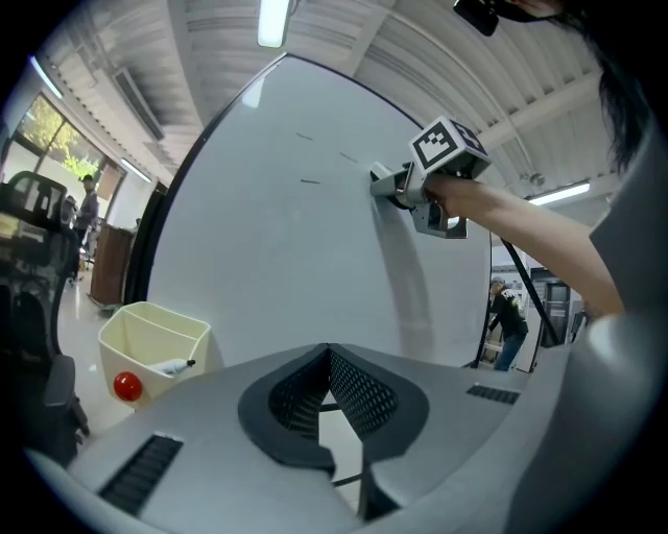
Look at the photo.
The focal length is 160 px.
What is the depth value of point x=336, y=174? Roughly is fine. 0.28m
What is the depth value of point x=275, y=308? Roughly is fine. 0.24m
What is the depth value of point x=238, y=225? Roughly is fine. 0.22m
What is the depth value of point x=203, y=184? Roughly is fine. 0.19m
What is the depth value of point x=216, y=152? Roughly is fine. 0.20m
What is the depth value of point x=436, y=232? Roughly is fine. 0.20m
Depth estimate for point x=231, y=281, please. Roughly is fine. 0.21m
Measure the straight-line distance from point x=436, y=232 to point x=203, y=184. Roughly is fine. 0.37m
